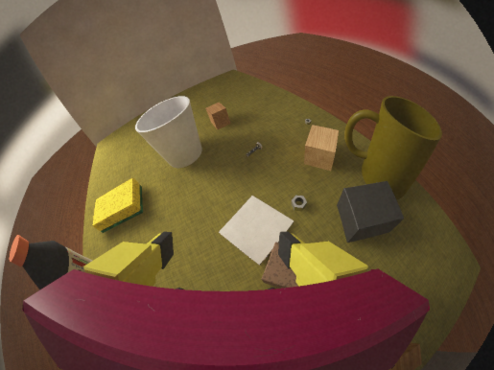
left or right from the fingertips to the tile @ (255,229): Right
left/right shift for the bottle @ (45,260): 178 millimeters left
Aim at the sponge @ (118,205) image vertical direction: Up
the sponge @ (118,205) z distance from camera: 256 millimeters
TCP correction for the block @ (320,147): 117 millimeters right / 96 millimeters up
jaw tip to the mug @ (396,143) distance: 191 millimeters
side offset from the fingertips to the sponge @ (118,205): 166 millimeters left
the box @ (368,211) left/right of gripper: Right
